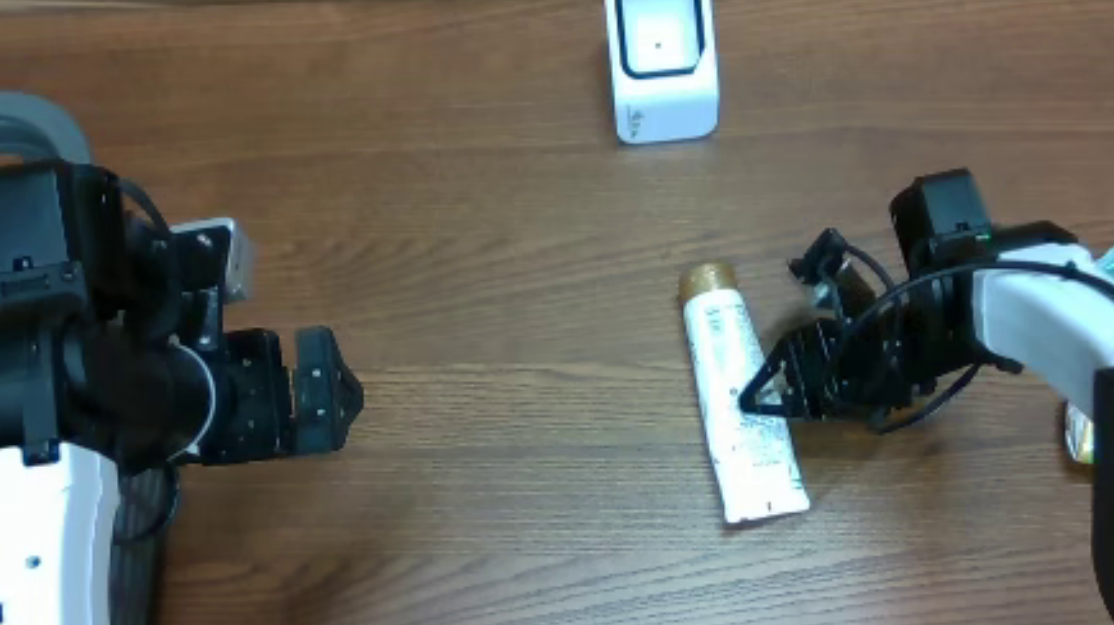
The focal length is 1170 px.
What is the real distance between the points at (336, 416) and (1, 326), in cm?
20.4
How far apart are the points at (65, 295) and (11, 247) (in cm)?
6.7
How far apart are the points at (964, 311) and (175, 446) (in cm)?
45.3
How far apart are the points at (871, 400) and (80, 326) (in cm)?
55.6
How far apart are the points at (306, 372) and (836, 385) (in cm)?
37.4
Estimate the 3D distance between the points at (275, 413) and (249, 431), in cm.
1.7
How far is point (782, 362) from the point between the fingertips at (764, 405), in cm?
6.7
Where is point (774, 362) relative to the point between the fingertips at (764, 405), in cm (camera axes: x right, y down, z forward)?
-0.1, -3.3, -5.9
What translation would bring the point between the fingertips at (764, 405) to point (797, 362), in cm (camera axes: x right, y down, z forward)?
1.2, -3.2, -8.2
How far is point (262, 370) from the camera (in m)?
0.597
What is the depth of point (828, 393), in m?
0.812
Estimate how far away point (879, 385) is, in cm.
82.0
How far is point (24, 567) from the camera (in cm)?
40.9
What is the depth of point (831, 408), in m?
0.812
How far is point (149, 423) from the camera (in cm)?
53.1
